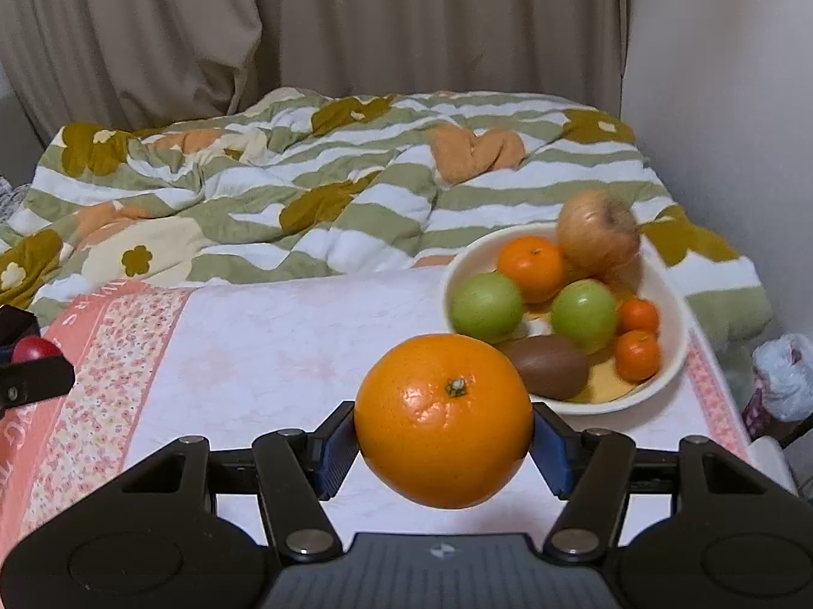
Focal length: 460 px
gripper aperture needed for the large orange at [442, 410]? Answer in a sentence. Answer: The span of the large orange at [442, 410] from edge to edge is 50 mm.
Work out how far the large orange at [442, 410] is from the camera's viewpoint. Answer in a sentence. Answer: From the lens, the large orange at [442, 410] is about 114 mm away.
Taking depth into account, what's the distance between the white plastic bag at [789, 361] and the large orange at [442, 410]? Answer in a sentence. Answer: Going straight from the white plastic bag at [789, 361] to the large orange at [442, 410] covers 792 mm.
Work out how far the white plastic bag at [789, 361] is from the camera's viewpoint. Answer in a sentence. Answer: The depth at the white plastic bag at [789, 361] is 616 mm.
